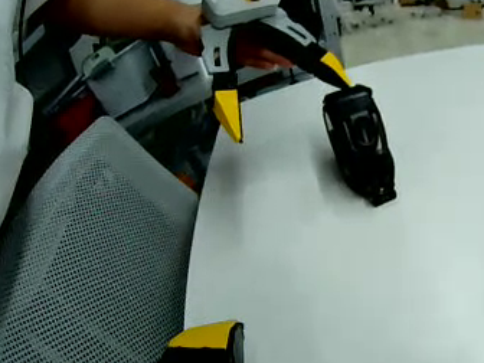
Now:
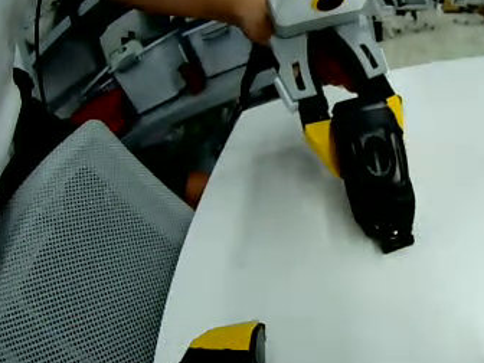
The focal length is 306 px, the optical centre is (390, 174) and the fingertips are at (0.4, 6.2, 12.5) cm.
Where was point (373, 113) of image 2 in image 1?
[358, 99]
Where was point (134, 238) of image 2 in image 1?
[148, 221]
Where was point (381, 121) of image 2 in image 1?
[365, 105]
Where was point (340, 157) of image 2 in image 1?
[336, 135]
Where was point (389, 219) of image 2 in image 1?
[376, 179]
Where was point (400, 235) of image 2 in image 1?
[386, 191]
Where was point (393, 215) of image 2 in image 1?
[379, 176]
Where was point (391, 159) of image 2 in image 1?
[374, 132]
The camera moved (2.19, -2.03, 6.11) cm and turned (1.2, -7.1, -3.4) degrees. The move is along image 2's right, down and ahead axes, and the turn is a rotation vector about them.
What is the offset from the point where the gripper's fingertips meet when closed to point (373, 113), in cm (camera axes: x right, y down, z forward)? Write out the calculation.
In image 1: (358, 99)
Lens distortion: small
Without the rotation = (358, 99) rotated by (-1.2, 7.1, 3.4) degrees = (400, 105)
Shift in x = 400 − 373 = 27 px
Pixels from centre = 400 − 390 = 10 px
Depth = (focal length × move right − pixels from centre × move ahead) / shift = (306 × 2.19 − 10 × 6.11) / 27 = (670.14 − 61.1) / 27 = 609.04 / 27 = 22.6 cm
Right of the camera = (x − centre x) × depth / focal length = (373 − 390) × 22.6 / 306 = -1.3 cm
Down from the camera = (y − centre y) × depth / focal length = (113 − 174) × 22.6 / 306 = -4.5 cm
From the fingertips = (right, down, depth) − fingertips = (-1.3, -4.5, 22.6) − (0.4, 6.2, 12.5) = (-1.7, -10.7, 10.1) cm
Is that point where the fingertips would close? no
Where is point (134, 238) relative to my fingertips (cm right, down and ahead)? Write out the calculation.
In image 1: (148, 221)
Lens distortion: too large to triangulate
Depth by eye ≈ 21.4 cm
Right of the camera ≈ -24.8 cm
Down from the camera ≈ 6.1 cm
From the fingertips = (right, down, depth) − fingertips = (-24.8, 6.1, 21.4) − (0.4, 6.2, 12.5) = (-25.2, -0.1, 8.9) cm
Is that point where the fingertips would close? no
